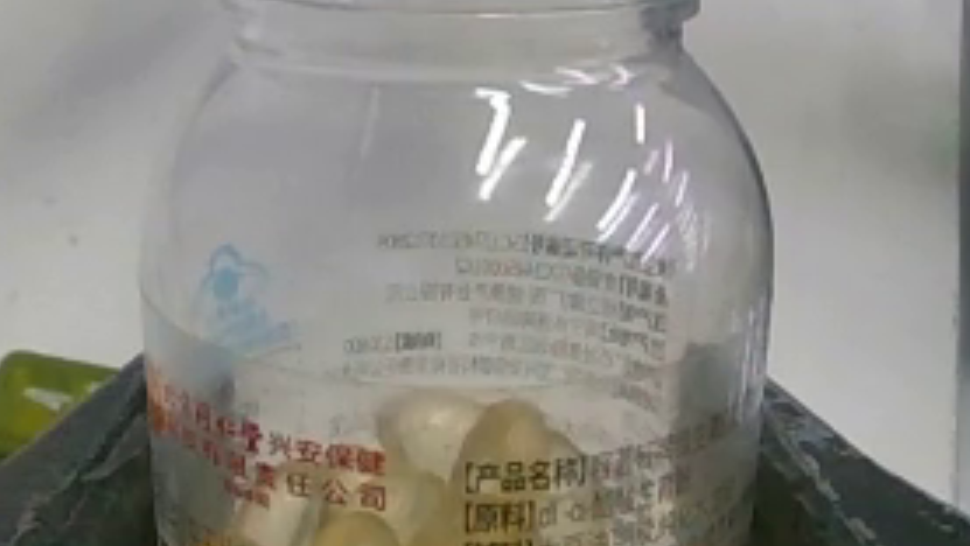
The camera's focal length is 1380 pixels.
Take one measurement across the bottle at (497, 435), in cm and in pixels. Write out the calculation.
Real size ≈ 4.6 cm
Endpoints: (152, 435), (754, 435)
Apparent size = 754 − 152 = 602 px
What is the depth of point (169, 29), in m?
0.47
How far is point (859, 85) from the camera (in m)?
0.50
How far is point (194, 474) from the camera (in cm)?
10.1
